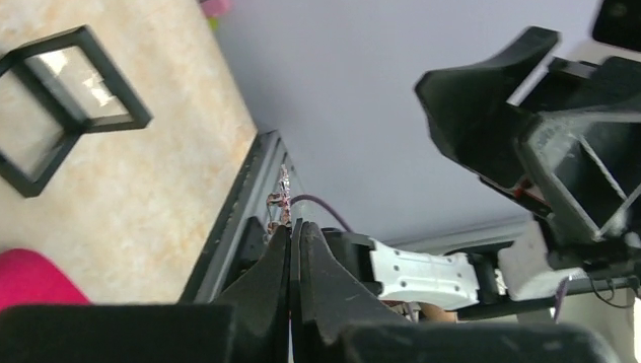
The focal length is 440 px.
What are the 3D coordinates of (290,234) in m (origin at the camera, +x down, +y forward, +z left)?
(0.016, 0.137, 0.010)

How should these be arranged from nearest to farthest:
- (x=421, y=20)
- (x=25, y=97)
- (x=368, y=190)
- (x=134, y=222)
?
(x=25, y=97), (x=134, y=222), (x=421, y=20), (x=368, y=190)

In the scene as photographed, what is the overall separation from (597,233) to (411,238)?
25.35 inches

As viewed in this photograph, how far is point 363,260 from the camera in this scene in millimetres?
458

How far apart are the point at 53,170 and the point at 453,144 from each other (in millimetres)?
255

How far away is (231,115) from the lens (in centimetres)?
58.8

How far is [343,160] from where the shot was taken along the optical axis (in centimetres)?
76.7

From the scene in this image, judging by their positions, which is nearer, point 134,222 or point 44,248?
point 44,248

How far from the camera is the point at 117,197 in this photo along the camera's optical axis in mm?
343

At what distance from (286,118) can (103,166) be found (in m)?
0.420

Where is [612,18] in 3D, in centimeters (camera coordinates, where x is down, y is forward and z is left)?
(-10.1, 27.7, -18.0)

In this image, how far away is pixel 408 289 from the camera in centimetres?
48.6

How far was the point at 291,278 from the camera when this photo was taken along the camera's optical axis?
10.0 centimetres

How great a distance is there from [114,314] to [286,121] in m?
0.710

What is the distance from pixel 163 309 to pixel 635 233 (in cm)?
36.7

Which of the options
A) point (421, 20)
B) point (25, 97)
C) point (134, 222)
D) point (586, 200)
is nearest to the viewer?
point (586, 200)

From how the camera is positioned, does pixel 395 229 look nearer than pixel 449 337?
No

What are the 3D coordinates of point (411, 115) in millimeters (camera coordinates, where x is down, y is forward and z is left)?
(-106, 707, -144)

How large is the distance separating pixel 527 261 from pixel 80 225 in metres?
0.450

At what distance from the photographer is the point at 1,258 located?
0.758 feet

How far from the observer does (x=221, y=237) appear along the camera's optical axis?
492mm

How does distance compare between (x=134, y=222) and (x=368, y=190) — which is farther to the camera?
(x=368, y=190)

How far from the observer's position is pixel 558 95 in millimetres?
278
